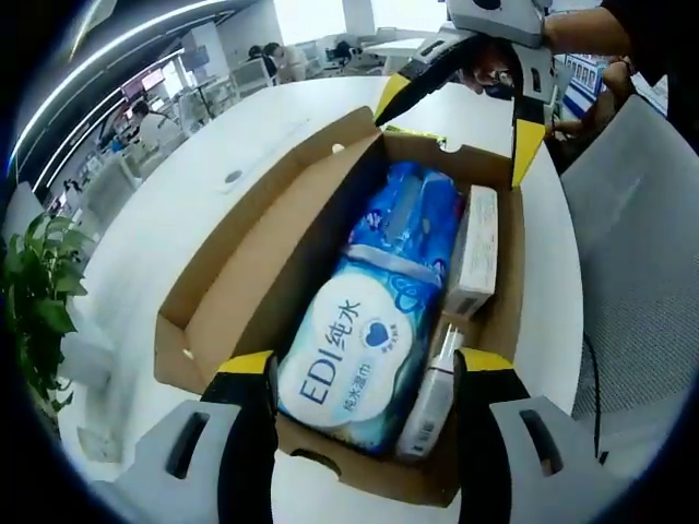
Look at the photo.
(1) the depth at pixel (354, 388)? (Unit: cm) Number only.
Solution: 12.6
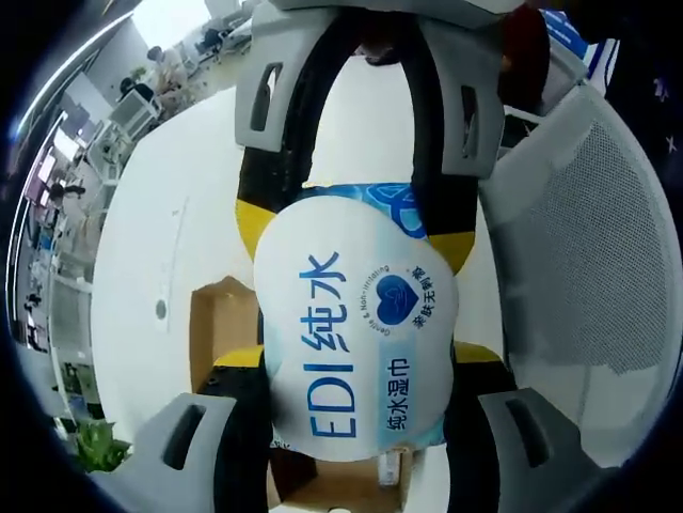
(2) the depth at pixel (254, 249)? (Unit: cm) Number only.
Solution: 9.1
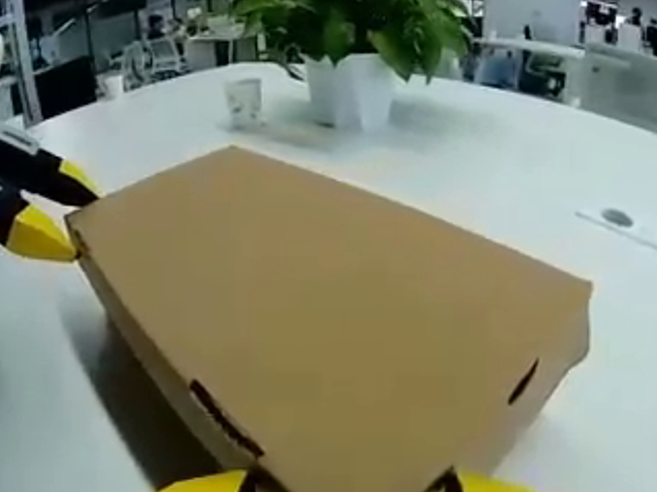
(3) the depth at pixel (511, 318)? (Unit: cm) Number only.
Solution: 14.5
